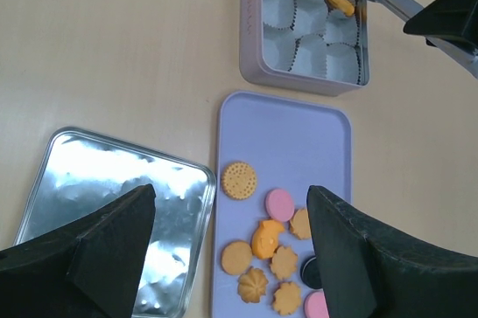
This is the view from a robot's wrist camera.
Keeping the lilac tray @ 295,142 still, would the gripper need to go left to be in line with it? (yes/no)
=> No
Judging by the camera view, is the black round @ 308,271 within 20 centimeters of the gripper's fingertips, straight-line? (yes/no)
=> No
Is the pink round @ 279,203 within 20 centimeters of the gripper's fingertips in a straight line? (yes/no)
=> No
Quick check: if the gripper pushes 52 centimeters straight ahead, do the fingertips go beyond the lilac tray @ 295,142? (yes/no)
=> Yes
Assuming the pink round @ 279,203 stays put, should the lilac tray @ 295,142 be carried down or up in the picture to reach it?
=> Down
